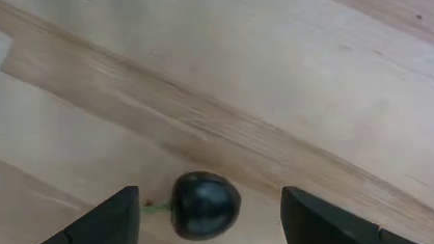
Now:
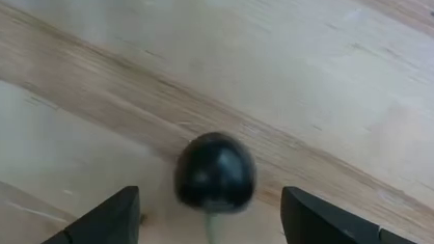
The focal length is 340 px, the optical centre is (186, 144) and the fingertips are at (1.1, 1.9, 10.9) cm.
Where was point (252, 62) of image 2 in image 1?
[249, 64]
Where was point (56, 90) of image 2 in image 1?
[71, 90]
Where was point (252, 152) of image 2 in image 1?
[248, 145]
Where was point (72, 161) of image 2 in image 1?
[85, 154]
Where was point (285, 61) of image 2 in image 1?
[278, 63]
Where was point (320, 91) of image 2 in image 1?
[311, 90]
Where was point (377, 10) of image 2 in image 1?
[365, 14]
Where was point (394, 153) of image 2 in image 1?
[380, 146]
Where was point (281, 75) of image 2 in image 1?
[275, 75]
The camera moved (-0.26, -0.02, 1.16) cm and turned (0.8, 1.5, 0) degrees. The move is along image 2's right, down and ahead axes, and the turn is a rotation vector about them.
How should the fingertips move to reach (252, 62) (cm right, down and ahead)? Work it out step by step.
Same point in image 1: (249, 64)
Lens distortion: small
With the camera's turn undone = (249, 64) rotated by (-0.8, -1.5, 0) degrees = (240, 69)
Shift in x = 240 - 252 = -12 px
Pixels from centre = 240 - 186 = 54 px
Depth = (focal length * move right - pixels from centre * move ahead) / shift = (340 * (-0.26) - 54 * 1.16) / (-12) = (-88.4 - 62.64) / (-12) = -151.04 / (-12) = 12.6 cm
Right of the camera = (x - centre x) * depth / focal length = (252 - 186) * 12.6 / 340 = 2.4 cm
Down from the camera = (y - centre y) * depth / focal length = (62 - 144) * 12.6 / 340 = -3.0 cm
From the fingertips = (right, down, depth) - fingertips = (2.4, -3.0, 12.6) - (1.1, 1.9, 10.9) = (1.3, -4.9, 1.7) cm
Would the fingertips close on that exact spot? no
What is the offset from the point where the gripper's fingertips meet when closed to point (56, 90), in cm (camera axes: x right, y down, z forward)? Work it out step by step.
Same point in image 1: (71, 90)
Lens distortion: small
With the camera's turn undone = (71, 90) rotated by (-0.8, -1.5, 0) degrees = (61, 94)
Shift in x = 61 - 56 = 5 px, too small to triangulate
Estimated depth: about 11.5 cm
Right of the camera = (x - centre x) * depth / focal length = (56 - 186) * 11.5 / 340 = -4.4 cm
Down from the camera = (y - centre y) * depth / focal length = (90 - 144) * 11.5 / 340 = -1.8 cm
From the fingertips = (right, down, depth) - fingertips = (-4.4, -1.8, 11.5) - (1.1, 1.9, 10.9) = (-5.5, -3.7, 0.6) cm
Would the fingertips close on that exact spot? no
